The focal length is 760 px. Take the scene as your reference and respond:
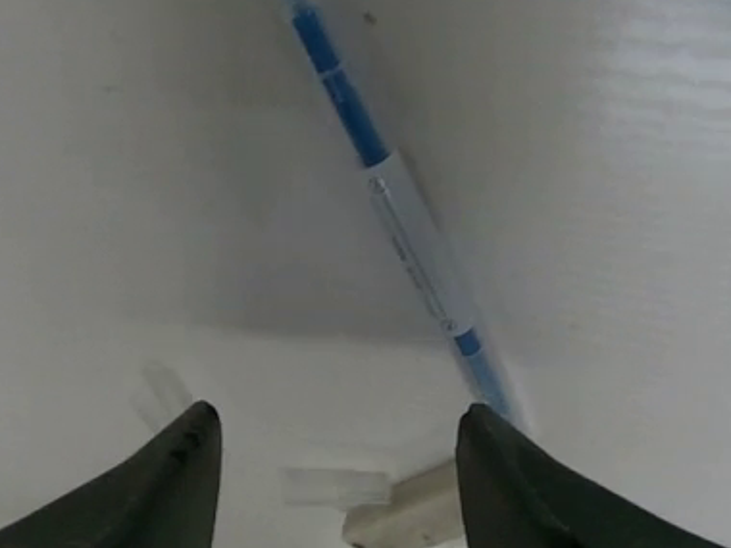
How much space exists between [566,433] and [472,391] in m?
0.030

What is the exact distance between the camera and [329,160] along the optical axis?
0.155 meters

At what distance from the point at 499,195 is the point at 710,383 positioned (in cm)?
7.6

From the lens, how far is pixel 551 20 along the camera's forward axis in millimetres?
130

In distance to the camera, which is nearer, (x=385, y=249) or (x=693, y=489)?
(x=385, y=249)

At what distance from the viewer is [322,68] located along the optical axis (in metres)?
0.138

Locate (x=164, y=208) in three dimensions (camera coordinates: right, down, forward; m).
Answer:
(-0.045, -0.015, 0.170)

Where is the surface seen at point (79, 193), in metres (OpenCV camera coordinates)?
(-0.065, -0.018, 0.170)

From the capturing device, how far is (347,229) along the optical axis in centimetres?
16.7

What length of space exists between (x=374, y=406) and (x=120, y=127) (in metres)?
0.100

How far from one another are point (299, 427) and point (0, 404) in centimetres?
9.7

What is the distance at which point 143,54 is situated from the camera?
14.5 cm

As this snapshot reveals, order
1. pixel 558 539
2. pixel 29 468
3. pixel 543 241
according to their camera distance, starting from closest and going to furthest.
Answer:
1. pixel 558 539
2. pixel 543 241
3. pixel 29 468

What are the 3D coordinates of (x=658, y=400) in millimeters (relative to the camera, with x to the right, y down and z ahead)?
(74, 32, 190)

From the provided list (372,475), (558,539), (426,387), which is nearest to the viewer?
(558,539)

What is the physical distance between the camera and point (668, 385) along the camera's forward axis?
0.609 feet

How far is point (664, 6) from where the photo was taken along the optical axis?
0.126m

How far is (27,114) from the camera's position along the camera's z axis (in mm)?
158

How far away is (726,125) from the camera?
0.138 metres

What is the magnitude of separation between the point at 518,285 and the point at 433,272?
0.064 feet

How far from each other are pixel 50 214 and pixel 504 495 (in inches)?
5.03

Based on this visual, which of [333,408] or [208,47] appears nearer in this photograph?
[208,47]
